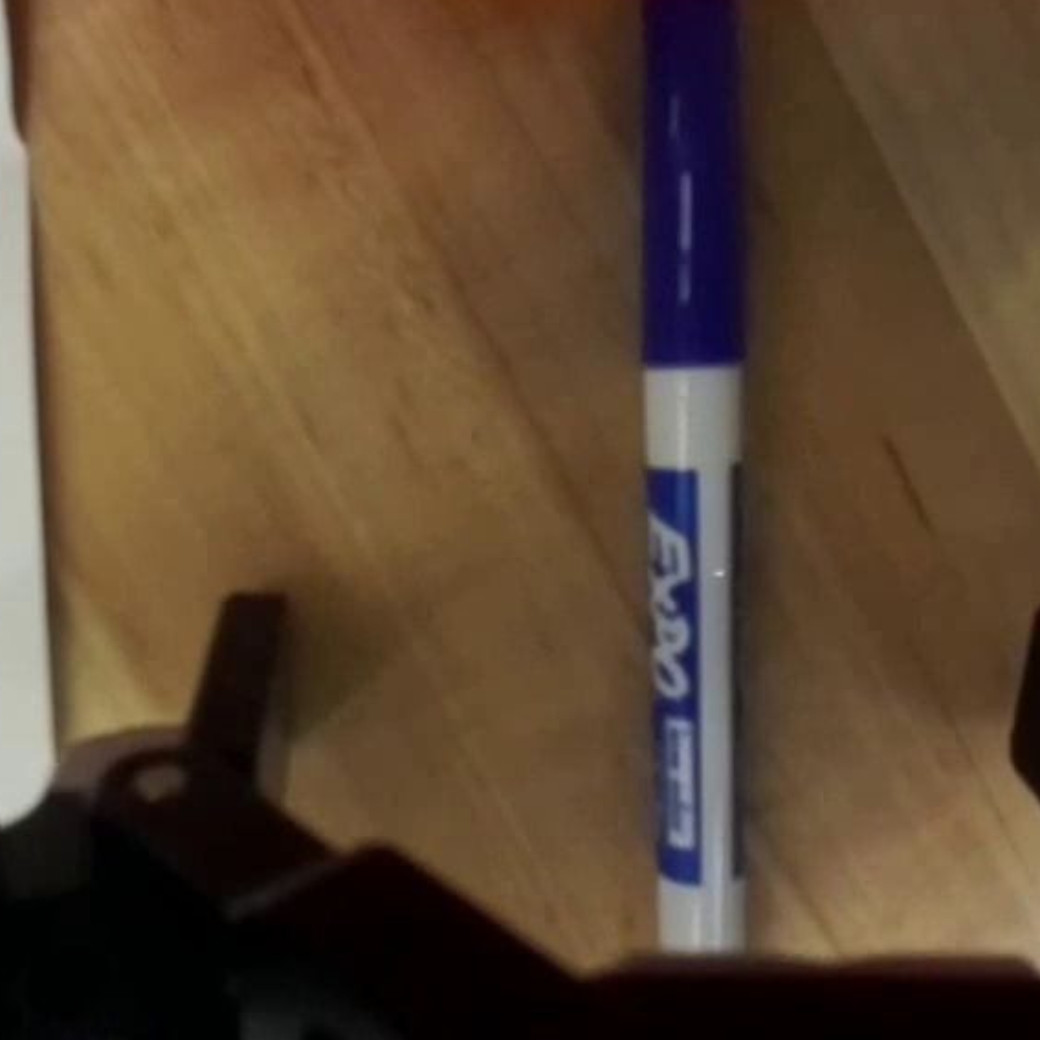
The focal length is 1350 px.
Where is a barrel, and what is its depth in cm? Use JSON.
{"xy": [718, 648], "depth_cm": 15.9}
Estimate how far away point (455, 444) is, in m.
0.161
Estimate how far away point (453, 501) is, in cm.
16.2
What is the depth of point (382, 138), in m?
0.156
